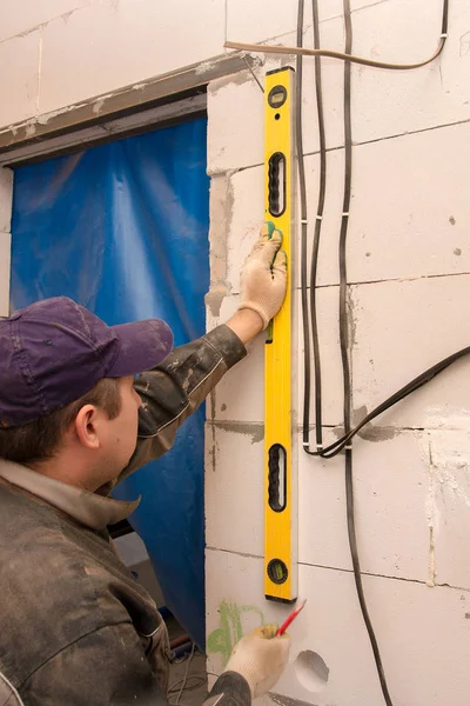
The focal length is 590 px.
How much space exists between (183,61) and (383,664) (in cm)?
156

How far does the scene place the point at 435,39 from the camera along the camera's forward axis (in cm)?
124

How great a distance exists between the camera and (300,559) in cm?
138

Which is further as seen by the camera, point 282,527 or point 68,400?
point 282,527

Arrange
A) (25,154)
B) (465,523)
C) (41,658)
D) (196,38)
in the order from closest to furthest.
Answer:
1. (41,658)
2. (465,523)
3. (196,38)
4. (25,154)

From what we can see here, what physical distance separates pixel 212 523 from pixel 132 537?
1002mm

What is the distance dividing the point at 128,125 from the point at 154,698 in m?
1.58

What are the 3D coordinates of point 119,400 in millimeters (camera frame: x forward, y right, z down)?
(1055, -206, 85)

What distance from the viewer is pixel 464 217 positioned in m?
1.20

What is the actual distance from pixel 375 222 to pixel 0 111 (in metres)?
1.45

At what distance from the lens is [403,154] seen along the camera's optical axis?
127cm

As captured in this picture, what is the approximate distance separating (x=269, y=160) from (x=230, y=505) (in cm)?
85

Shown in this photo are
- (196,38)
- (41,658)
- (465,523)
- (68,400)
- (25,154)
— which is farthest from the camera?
(25,154)

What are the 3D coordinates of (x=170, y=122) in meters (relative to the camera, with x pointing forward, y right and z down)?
(1.81, -0.20, -0.71)

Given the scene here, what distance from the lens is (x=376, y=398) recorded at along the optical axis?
129 centimetres

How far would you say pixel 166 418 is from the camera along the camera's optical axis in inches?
55.4

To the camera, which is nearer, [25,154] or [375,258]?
[375,258]

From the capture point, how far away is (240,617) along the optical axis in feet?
4.76

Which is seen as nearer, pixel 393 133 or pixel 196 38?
pixel 393 133

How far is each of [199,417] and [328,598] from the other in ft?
2.01

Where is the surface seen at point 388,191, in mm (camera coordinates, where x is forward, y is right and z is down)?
(1287, 334, -352)

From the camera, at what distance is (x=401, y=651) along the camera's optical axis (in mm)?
1235

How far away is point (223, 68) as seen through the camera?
152 centimetres
